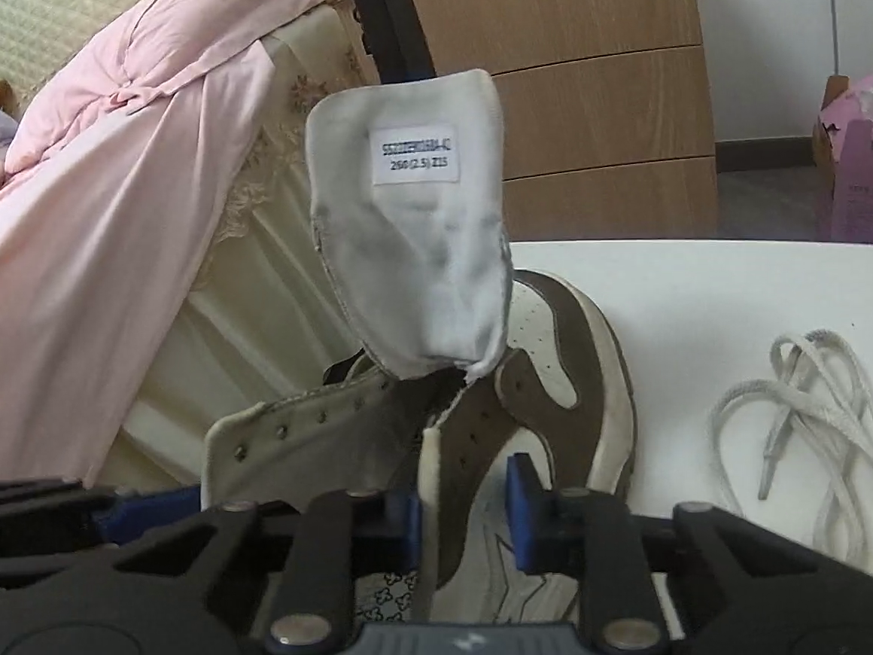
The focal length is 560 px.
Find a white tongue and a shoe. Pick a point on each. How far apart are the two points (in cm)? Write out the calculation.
White tongue: pixel (403, 160), depth ≈ 16.8 cm
Shoe: pixel (557, 401), depth ≈ 20.2 cm
Gap across the image ≈ 9.4 cm
Depth gap = 20.2 - 16.8 = 3.4 cm
Total distance = sqrt(gap across the image^2 + depth gap^2) = sqrt(9.4^2 + 3.4^2) = 10.0 cm
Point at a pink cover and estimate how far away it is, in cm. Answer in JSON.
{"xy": [13, 367], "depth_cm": 32.8}
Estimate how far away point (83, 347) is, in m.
0.389
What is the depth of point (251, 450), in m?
0.161
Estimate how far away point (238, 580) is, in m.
0.071
